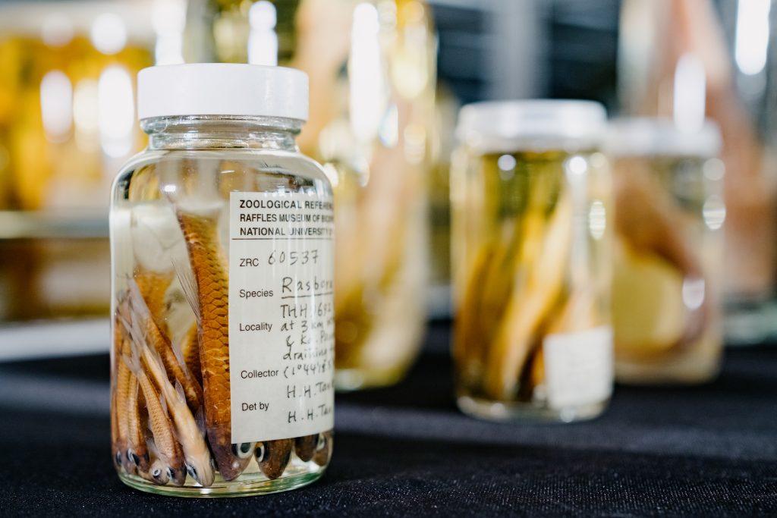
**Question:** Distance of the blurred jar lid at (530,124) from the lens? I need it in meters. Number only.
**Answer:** 0.523

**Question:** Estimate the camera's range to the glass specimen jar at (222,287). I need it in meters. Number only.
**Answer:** 0.397

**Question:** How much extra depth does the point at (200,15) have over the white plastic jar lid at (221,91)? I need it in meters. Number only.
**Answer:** 0.197

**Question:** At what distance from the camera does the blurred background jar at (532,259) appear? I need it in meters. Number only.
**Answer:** 0.522

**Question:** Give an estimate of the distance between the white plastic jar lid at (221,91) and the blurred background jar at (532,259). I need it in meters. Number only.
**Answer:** 0.171

